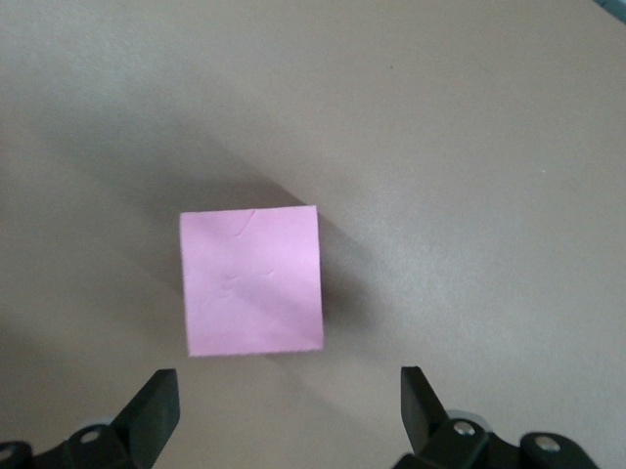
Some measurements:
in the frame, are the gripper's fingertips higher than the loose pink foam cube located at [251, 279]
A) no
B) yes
A
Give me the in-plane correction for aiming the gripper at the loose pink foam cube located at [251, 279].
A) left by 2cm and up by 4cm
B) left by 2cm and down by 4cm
A
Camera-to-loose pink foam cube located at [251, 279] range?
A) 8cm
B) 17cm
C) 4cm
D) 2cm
B
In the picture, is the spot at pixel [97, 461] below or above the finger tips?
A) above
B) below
B
